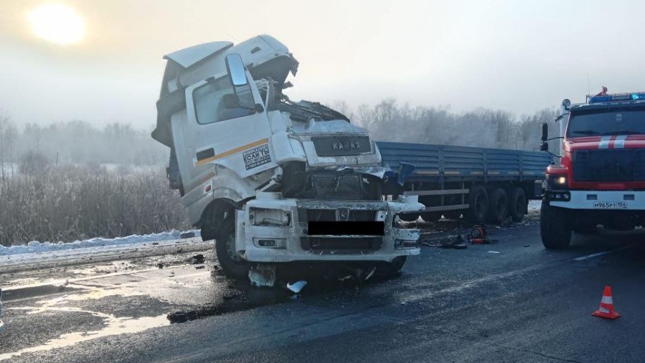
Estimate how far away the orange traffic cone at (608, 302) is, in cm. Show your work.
Edges: (606, 285), (606, 319)
Actual span: about 32.1 cm
Apparent span = 319 - 285 = 34 px
Focal length: about 550 px
Distance = focal length * actual span / apparent span = 550 * 32.1 / 34 = 519.3 cm
